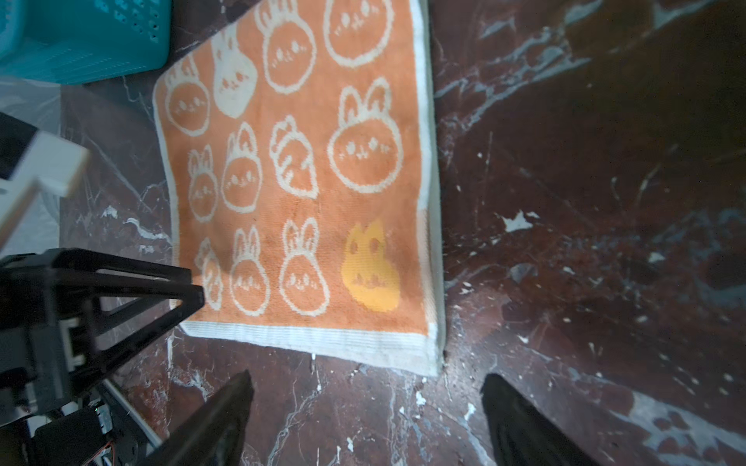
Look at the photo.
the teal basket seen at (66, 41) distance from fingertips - 32.8cm.
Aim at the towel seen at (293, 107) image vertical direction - Up.
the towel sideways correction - 4.7cm left.
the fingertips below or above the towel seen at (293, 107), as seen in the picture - Below.
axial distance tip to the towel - 14.5cm.
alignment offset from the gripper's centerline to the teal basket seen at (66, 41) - 23.4cm left and 12.3cm up.
